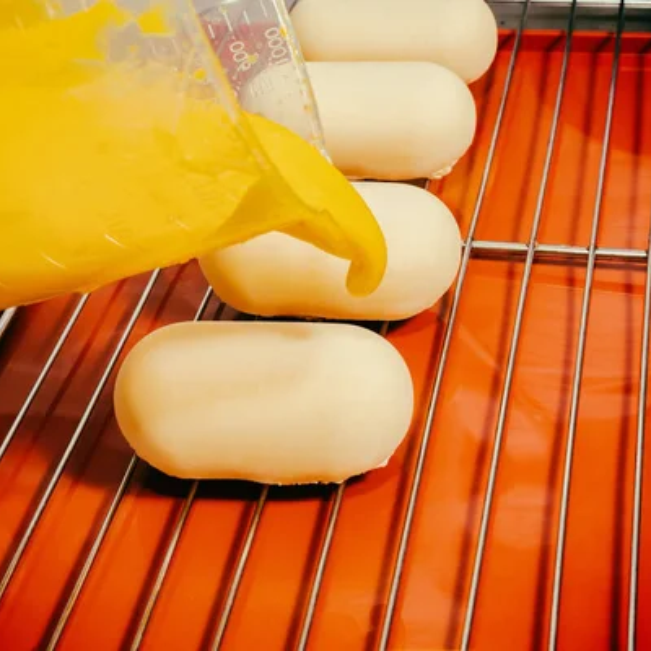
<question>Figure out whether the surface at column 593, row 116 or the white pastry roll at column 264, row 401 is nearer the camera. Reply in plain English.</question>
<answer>Looking at the white pastry roll at column 264, row 401 and the surface at column 593, row 116, what sits nearer the lens is the white pastry roll at column 264, row 401.</answer>
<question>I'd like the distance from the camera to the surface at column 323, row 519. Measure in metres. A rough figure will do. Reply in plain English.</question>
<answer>In this image, the depth of the surface at column 323, row 519 is roughly 0.46 meters.</answer>
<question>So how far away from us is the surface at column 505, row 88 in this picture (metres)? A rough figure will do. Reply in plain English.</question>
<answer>The surface at column 505, row 88 is at a depth of 0.60 meters.</answer>
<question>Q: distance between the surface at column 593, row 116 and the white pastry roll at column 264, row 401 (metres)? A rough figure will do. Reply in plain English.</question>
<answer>The surface at column 593, row 116 and the white pastry roll at column 264, row 401 are 0.22 meters apart.</answer>
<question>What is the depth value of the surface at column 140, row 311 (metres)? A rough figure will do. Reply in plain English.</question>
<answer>The range from the camera to the surface at column 140, row 311 is 0.54 meters.</answer>
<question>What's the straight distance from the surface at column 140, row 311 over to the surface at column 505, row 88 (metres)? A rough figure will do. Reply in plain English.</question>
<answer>The distance of the surface at column 140, row 311 from the surface at column 505, row 88 is about 0.18 meters.</answer>
